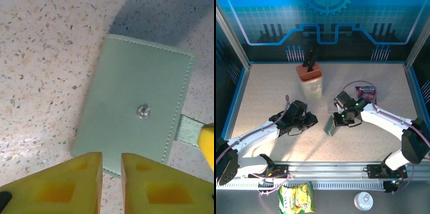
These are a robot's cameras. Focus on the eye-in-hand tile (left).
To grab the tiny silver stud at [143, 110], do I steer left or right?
Right.

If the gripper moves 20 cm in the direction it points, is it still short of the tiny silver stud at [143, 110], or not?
No.

